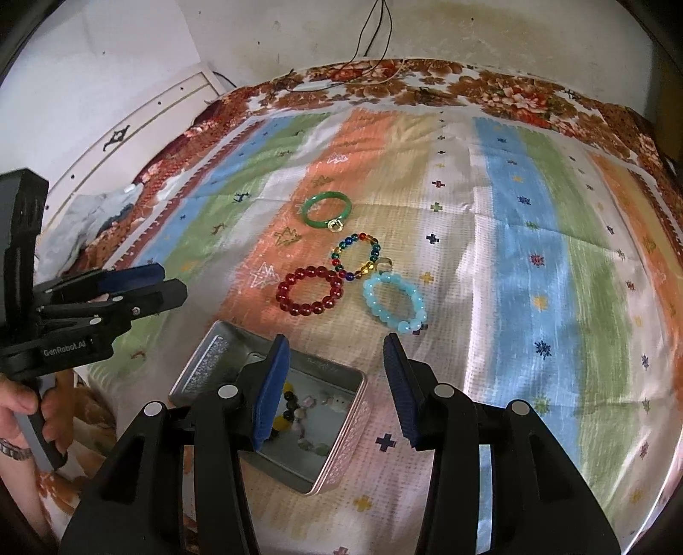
**Where along the depth axis is the point at (365, 237), counting from the camera, in metres?**
Maybe 0.328 m.

**Where along the depth axis is the point at (163, 367), counting from the camera, in metres?**
Maybe 0.262 m.

**Where along the depth axis is the point at (517, 338), counting from the camera, in metres?**
Maybe 0.217 m.

**Where along the depth axis is the point at (354, 414), counting from the camera, in metres?**
Maybe 0.148 m.

**Where along the depth axis is the point at (166, 360), counting from the camera, in metres?**
Maybe 0.267 m.

**Where along the depth axis is the point at (229, 192), counting from the camera, in metres?**
Maybe 0.470 m.

**Estimate the distance from the camera to the point at (377, 410). I need it in metres.**
The point at (377, 410) sits about 0.207 m away.

**How far would I have to move to get from the point at (517, 338) to the point at (163, 367) in a straight line, in metres?**
0.407 m or so.

